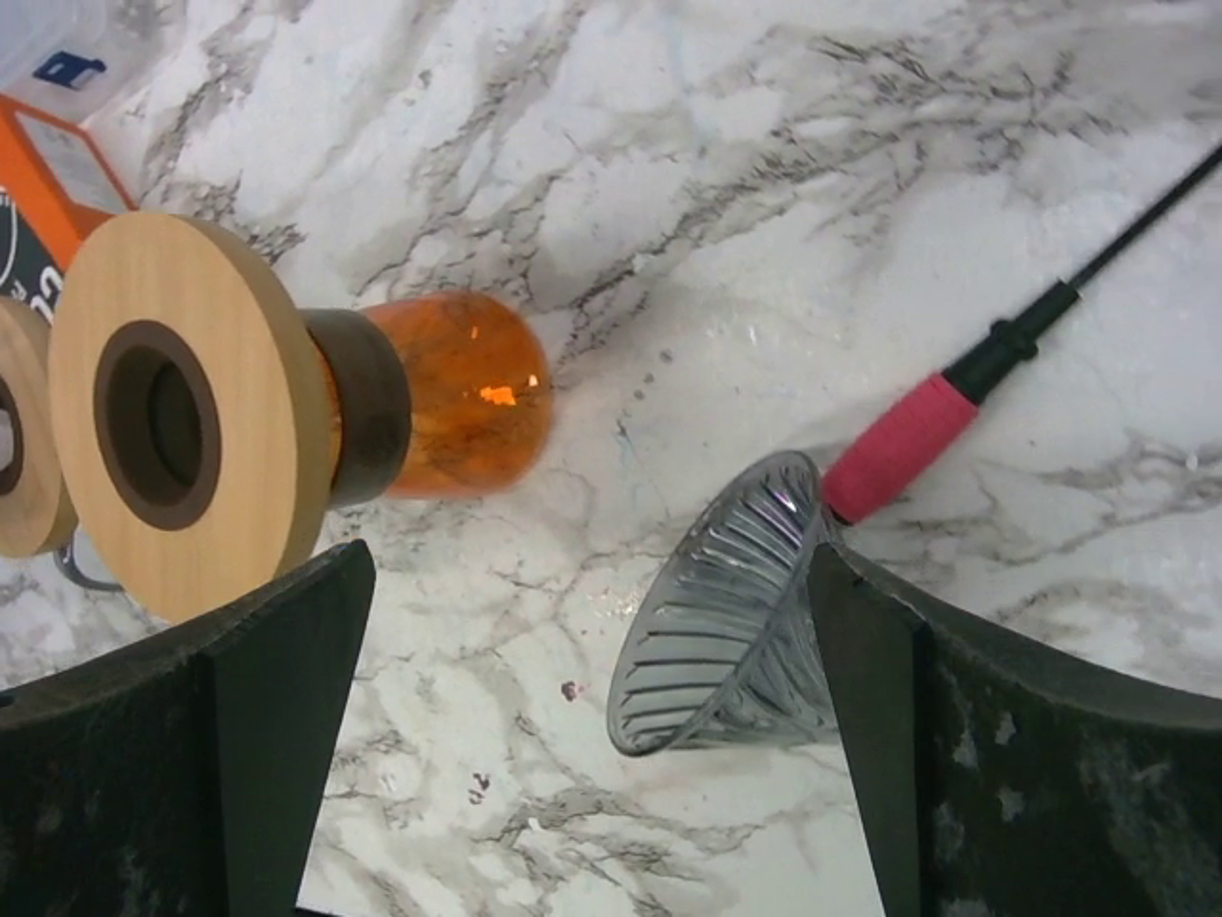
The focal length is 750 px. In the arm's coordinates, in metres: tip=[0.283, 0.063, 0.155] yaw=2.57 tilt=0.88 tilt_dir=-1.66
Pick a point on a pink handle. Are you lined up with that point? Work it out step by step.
Pink handle: pixel (905, 440)
Where the gripper would land if it went straight down: (773, 484)
Offset right in the image ~ 0.041 m
Offset up in the image ~ 0.016 m
Image right, in the arm's axes = (cos(yaw), sin(yaw)) = (cos(2.57), sin(2.57)) = (-0.841, 0.541)
Image up, in the arm's axes = (-sin(yaw), cos(yaw)) = (-0.541, -0.841)
Move = offset right * image right + offset up * image up = 0.041 * (-0.841, 0.541) + 0.016 * (-0.541, -0.841) = (-0.043, 0.009) m
Target = tip + move = (0.283, 0.063) + (-0.043, 0.009) = (0.240, 0.072) m
Distance to move = sqrt((-0.043)**2 + 0.009**2) = 0.044 m
Lined up (within 0.02 m)? 0.044 >= 0.02, so no
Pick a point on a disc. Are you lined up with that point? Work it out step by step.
Disc: pixel (35, 507)
Where the gripper would land if it went straight down: (773, 484)
Offset right in the image ~ -0.305 m
Offset up in the image ~ -0.016 m
Image right, in the arm's axes = (cos(yaw), sin(yaw)) = (cos(2.57), sin(2.57)) = (-0.841, 0.541)
Image up, in the arm's axes = (-sin(yaw), cos(yaw)) = (-0.541, -0.841)
Move = offset right * image right + offset up * image up = -0.305 * (-0.841, 0.541) + (-0.016) * (-0.541, -0.841) = (0.265, -0.152) m
Target = tip + move = (0.283, 0.063) + (0.265, -0.152) = (0.548, -0.089) m
Distance to move = sqrt(0.265**2 + (-0.152)**2) = 0.305 m
Lined up (within 0.02 m)? 0.305 >= 0.02, so no
